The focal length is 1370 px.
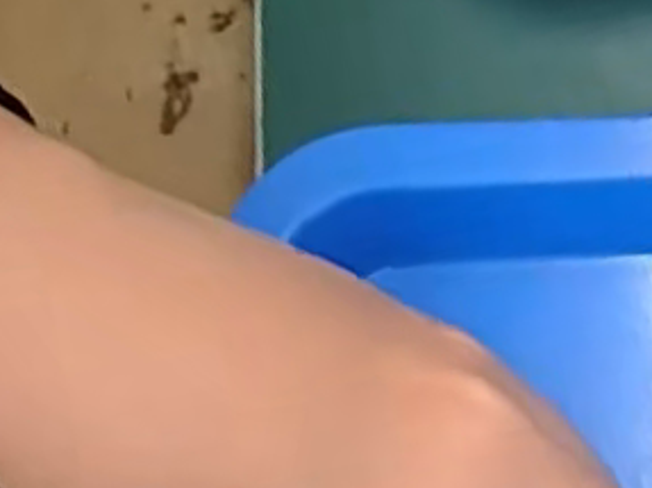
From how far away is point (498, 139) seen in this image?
27.5 centimetres

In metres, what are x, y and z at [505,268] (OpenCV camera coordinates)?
(0.039, 0.006, 0.296)

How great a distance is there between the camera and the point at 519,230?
0.943 feet

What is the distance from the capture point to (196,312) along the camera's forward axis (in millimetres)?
226

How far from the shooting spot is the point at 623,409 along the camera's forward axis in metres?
0.293

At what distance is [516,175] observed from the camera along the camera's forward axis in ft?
0.899

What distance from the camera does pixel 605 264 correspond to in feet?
0.961

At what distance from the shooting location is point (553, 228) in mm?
287

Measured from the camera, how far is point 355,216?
280 mm

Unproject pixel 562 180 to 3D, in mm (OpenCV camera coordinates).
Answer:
(48, -13, 273)

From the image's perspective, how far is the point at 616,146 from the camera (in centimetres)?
27.1
